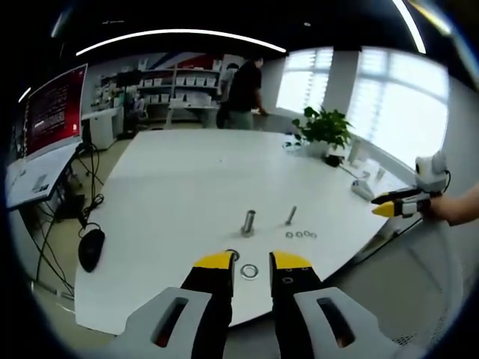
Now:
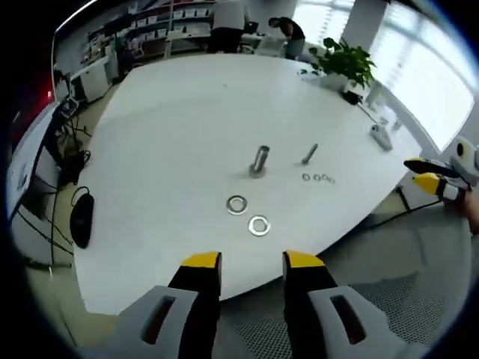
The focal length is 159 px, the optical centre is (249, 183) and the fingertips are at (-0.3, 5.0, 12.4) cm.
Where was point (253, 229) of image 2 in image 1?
[245, 275]
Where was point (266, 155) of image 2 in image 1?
[253, 217]
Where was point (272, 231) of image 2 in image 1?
[261, 276]
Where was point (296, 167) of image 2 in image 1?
[280, 227]
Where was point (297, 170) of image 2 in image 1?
[281, 229]
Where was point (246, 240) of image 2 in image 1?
[239, 283]
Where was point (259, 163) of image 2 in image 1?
[248, 224]
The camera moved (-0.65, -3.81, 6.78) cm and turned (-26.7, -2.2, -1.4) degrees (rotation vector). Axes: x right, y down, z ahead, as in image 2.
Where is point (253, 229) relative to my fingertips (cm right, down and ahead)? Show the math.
In image 1: (245, 275)
Lens distortion: too large to triangulate
Depth by eye ≈ 25.1 cm
Right of the camera ≈ 0.7 cm
Down from the camera ≈ 7.5 cm
Offset = (right, down, depth) - fingertips = (0.7, 7.5, 25.1) - (-0.3, 5.0, 12.4) = (1.0, 2.5, 12.7) cm
Would closing now pinch that exact spot? no
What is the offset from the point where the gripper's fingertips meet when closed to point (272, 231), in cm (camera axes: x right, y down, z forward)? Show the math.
In image 1: (261, 276)
Lens distortion: too large to triangulate
Depth by eye ≈ 25.4 cm
Right of the camera ≈ 3.8 cm
Down from the camera ≈ 8.1 cm
Offset = (right, down, depth) - fingertips = (3.8, 8.1, 25.4) - (-0.3, 5.0, 12.4) = (4.1, 3.1, 13.0) cm
Would closing now pinch that exact spot? no
